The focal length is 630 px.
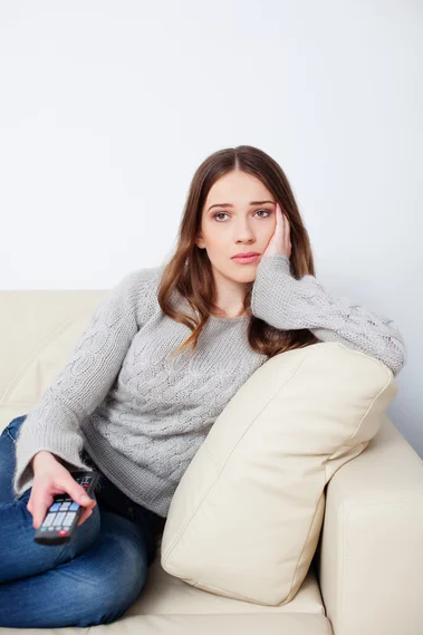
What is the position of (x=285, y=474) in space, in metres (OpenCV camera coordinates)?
(0.12, 0.26, 1.05)

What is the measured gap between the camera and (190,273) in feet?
4.84

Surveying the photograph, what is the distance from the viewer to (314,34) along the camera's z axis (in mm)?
1879

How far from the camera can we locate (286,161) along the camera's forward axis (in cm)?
191

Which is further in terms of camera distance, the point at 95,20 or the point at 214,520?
the point at 95,20

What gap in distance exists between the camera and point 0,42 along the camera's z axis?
1.93 metres

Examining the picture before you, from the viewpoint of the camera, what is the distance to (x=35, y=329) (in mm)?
1712

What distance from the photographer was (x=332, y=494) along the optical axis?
3.41ft

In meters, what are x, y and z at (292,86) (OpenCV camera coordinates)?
(0.25, -0.70, 1.90)

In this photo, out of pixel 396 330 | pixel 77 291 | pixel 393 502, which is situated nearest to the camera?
pixel 393 502

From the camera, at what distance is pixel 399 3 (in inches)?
73.2

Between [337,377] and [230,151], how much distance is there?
2.03 feet

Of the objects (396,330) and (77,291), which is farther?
(77,291)

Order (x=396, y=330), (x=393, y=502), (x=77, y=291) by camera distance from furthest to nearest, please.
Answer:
(x=77, y=291)
(x=396, y=330)
(x=393, y=502)

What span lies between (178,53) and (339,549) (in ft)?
4.99

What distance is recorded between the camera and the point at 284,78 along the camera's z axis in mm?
1897

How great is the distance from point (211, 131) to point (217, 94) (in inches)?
4.4

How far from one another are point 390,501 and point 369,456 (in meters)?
0.17

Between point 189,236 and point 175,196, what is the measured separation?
0.54 meters

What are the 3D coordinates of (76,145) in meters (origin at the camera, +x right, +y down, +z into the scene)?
(-0.42, -0.53, 1.95)

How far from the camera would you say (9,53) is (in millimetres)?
1938

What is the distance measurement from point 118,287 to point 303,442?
1.89 ft

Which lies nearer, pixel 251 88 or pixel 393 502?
pixel 393 502
